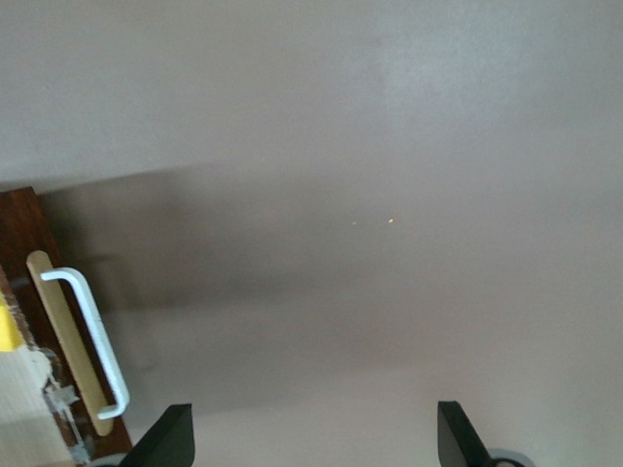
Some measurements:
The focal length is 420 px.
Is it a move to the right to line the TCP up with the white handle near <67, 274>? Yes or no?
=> no
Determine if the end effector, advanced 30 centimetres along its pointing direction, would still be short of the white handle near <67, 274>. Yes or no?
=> no
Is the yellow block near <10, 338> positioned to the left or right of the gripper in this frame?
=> left
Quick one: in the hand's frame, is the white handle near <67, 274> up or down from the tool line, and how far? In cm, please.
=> up by 1.9
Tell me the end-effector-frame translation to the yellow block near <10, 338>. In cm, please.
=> left by 30.1, then down by 4.1, then forward by 22.4
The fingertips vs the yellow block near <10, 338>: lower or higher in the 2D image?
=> lower
